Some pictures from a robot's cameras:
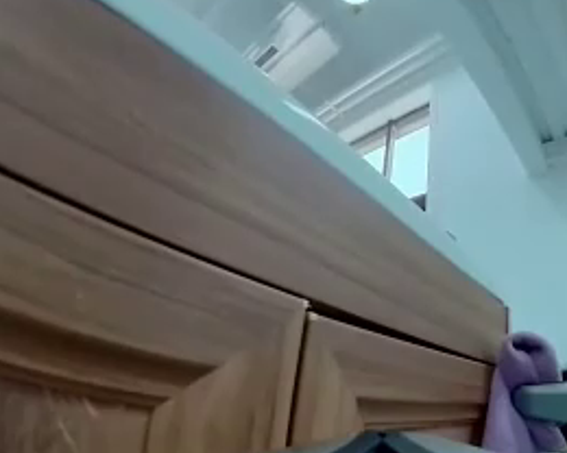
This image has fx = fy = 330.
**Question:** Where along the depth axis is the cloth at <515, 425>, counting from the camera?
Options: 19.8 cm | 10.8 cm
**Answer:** 19.8 cm

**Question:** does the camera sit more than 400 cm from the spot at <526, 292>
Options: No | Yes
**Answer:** No

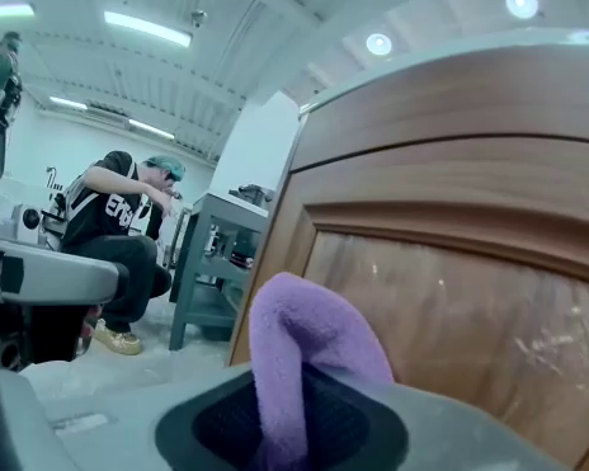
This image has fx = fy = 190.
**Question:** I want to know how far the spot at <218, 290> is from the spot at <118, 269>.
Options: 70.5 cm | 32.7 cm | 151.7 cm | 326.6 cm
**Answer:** 151.7 cm

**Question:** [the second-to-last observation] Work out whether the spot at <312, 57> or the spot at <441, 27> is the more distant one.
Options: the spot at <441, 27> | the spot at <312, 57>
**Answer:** the spot at <312, 57>

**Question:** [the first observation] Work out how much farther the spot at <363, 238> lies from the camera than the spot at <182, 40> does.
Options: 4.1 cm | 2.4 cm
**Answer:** 4.1 cm

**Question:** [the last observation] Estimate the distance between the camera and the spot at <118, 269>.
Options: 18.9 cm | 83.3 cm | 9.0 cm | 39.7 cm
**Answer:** 9.0 cm

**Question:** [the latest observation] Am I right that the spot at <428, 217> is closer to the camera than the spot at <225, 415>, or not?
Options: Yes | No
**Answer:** No

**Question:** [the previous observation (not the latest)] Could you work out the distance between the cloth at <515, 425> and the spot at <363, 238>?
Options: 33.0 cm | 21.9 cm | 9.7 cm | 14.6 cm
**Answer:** 21.9 cm

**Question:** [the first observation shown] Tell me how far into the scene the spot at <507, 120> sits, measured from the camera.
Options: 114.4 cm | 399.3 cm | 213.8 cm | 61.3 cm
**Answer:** 213.8 cm

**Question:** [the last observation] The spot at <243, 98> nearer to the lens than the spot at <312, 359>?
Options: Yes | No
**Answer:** No

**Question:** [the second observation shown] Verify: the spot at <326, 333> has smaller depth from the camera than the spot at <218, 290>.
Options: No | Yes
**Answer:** Yes

